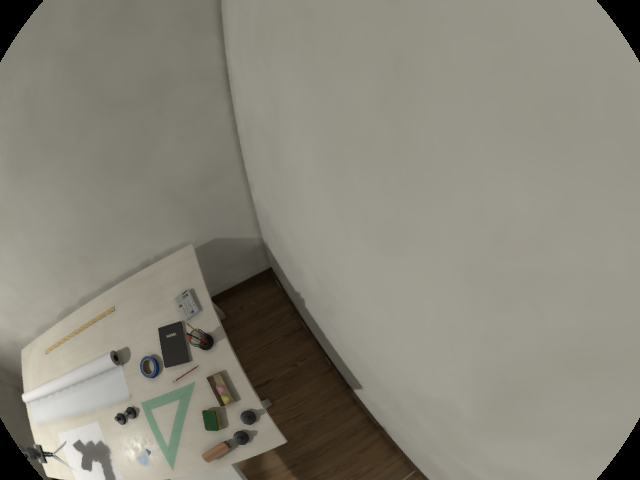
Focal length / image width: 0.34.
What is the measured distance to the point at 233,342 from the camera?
1.64 meters

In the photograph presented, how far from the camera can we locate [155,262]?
1.12 metres

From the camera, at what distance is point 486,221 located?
0.576ft

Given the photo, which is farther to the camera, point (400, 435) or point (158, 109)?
point (400, 435)

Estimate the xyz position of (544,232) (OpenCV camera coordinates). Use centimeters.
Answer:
(19.5, -0.7, 12.0)

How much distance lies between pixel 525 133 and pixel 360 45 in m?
0.21

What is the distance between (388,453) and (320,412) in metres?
0.69

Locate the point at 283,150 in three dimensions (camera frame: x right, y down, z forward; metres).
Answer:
(-0.096, -0.236, 0.544)

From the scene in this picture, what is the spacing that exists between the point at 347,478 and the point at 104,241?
7.556 feet

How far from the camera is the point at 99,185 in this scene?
0.61 m

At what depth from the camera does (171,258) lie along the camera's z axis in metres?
1.09

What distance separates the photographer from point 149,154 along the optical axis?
71.2 centimetres

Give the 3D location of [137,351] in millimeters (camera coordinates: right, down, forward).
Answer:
(-937, 572, 754)

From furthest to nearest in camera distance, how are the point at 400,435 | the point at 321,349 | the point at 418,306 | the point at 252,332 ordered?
the point at 252,332 > the point at 321,349 > the point at 400,435 > the point at 418,306

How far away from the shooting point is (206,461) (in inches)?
19.11

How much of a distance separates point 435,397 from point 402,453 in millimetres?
1417

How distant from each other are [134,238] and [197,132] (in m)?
0.69

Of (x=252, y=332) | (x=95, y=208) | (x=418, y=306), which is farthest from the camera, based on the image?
(x=252, y=332)

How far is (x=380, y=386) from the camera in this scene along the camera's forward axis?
73.0cm

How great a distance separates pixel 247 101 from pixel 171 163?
1.618ft

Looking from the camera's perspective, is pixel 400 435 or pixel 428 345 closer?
pixel 428 345

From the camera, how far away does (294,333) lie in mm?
1724
